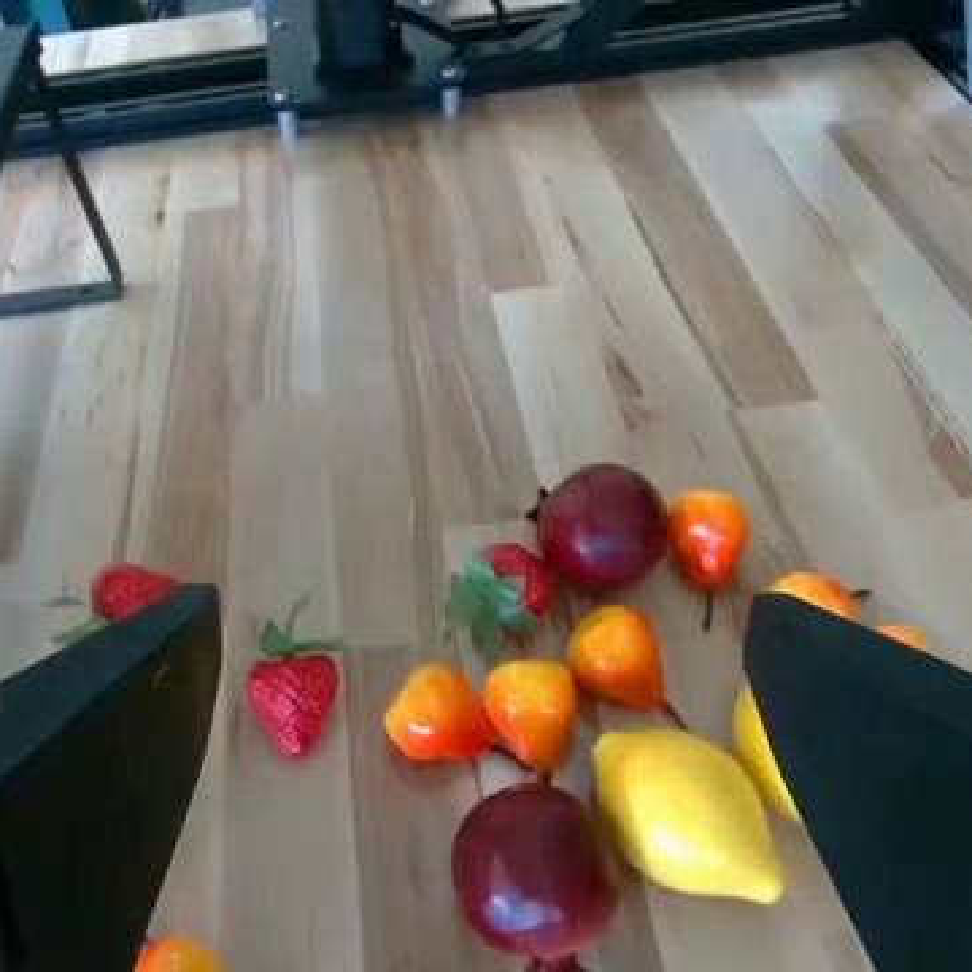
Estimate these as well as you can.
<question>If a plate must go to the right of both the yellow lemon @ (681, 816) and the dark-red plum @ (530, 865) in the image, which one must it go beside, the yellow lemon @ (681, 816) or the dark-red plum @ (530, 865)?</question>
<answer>the yellow lemon</answer>
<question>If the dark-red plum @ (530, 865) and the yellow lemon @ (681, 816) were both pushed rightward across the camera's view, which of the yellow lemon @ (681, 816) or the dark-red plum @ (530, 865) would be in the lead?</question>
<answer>the yellow lemon</answer>
